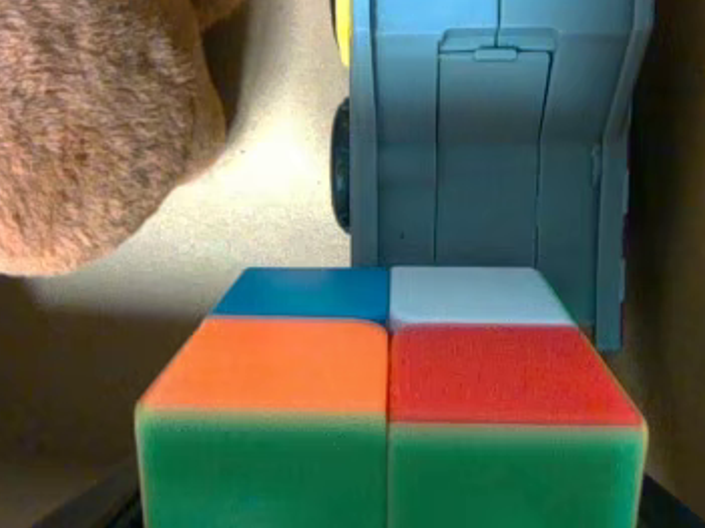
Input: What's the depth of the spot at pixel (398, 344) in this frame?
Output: 3.1 in
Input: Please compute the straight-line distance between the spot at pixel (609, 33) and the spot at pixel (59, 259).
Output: 4.0 in
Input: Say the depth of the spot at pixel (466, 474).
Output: 2.5 in
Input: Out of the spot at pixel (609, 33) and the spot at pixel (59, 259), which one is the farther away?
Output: The spot at pixel (59, 259)
